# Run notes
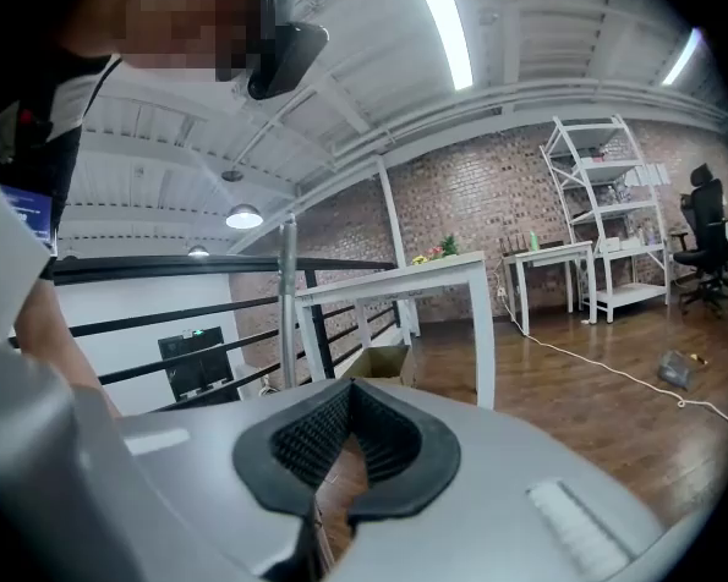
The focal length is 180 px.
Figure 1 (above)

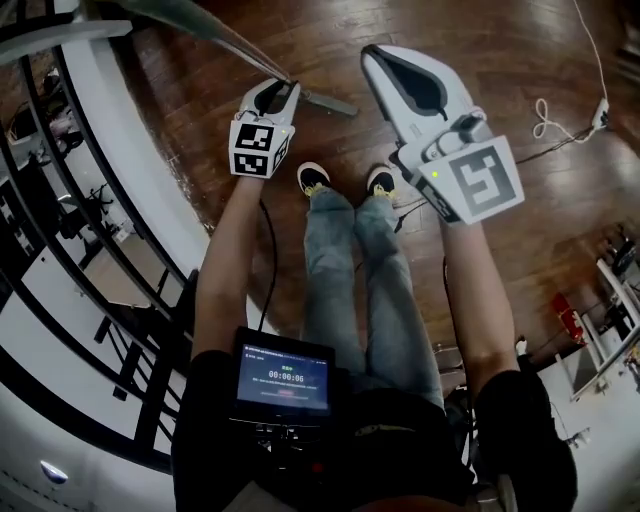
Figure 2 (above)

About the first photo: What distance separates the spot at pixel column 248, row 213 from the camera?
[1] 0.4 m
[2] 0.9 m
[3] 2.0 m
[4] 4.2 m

3

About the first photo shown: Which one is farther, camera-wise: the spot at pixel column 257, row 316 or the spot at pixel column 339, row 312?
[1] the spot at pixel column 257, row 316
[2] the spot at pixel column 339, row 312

1

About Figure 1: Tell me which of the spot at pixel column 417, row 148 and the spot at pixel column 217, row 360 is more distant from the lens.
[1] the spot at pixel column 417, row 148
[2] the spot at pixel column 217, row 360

2

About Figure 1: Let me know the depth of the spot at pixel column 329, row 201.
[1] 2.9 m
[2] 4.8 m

1

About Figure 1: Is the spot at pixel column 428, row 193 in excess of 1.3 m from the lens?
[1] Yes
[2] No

1

